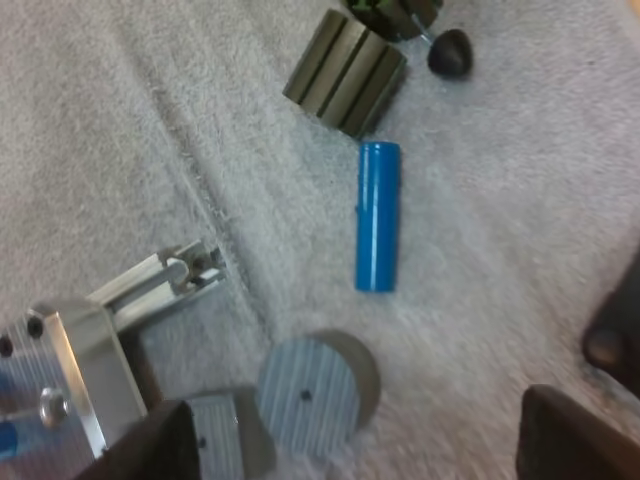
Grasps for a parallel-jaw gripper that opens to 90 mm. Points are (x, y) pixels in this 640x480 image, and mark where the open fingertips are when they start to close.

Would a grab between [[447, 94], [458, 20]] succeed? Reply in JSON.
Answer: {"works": true}

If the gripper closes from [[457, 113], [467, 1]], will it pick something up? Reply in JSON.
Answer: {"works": true}

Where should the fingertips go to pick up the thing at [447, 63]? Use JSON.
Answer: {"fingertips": [[411, 89], [493, 26]]}

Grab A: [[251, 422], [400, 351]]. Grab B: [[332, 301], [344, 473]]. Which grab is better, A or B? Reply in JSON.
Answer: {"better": "B", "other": "blocked"}

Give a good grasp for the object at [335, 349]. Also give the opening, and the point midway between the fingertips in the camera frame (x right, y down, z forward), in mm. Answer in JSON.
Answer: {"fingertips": [[295, 313], [359, 462]], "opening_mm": 73, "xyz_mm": [-3, 62, 279]}

